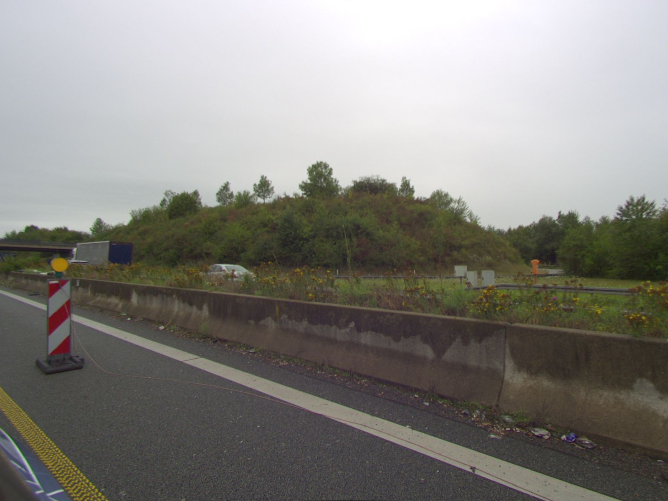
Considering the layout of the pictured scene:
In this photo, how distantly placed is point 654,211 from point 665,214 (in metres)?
1.20

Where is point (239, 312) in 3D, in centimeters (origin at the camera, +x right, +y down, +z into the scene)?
(-163, 104, 728)

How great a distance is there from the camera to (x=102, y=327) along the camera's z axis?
30.3 ft

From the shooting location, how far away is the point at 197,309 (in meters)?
8.41

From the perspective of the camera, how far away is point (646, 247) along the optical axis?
1421 inches

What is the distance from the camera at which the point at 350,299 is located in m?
6.30

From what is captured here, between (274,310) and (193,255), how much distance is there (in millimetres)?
64292

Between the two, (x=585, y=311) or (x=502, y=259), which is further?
(x=502, y=259)

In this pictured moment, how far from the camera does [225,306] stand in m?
7.59

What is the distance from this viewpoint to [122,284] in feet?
43.5

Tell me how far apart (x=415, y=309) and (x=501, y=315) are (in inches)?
53.0

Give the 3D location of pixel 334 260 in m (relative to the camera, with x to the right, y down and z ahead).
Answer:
(0.04, 1.34, 55.81)

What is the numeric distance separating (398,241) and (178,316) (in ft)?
172

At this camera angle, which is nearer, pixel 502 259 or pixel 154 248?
pixel 502 259

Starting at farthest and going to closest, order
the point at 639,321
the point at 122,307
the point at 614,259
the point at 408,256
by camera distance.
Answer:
1. the point at 408,256
2. the point at 614,259
3. the point at 122,307
4. the point at 639,321

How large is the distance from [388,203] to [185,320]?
6265cm

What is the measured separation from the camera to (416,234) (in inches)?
2522

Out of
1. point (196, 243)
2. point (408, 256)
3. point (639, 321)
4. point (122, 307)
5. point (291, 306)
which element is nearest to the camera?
point (639, 321)

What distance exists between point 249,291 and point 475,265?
58.1 m

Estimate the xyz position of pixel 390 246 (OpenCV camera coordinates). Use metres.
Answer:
(8.15, -0.55, 59.50)

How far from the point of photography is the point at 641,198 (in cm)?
3532

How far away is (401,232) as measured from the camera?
63004 mm

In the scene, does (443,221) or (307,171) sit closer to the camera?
(443,221)
